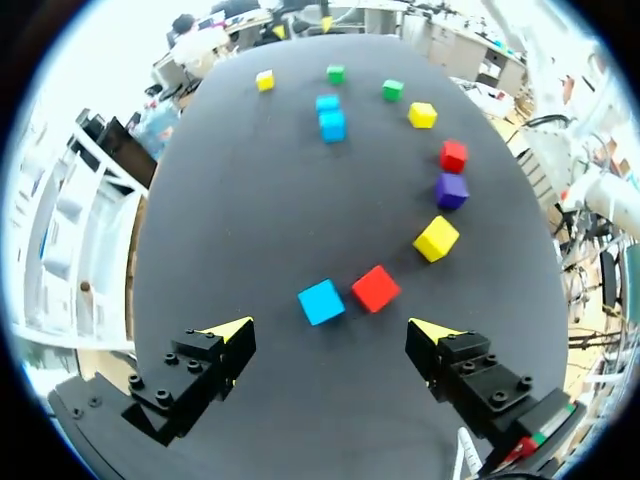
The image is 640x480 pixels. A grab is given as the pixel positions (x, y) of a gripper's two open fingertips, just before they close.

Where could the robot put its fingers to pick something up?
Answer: [[378, 90], [405, 98]]

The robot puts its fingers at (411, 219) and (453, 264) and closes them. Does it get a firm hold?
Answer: Yes

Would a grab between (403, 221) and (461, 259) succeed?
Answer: Yes

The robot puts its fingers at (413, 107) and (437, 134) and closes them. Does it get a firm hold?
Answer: Yes

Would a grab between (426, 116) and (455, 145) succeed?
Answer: No

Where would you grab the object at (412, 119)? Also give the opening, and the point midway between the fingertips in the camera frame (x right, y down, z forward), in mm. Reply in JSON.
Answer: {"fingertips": [[397, 108], [444, 132]], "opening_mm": 87, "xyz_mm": [146, -201, 272]}

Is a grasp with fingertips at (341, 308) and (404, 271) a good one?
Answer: No

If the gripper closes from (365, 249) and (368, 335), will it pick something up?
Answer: Yes

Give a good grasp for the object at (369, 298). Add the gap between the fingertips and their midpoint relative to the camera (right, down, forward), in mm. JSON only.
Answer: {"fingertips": [[357, 271], [388, 311]], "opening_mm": 49, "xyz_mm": [41, 44, 193]}

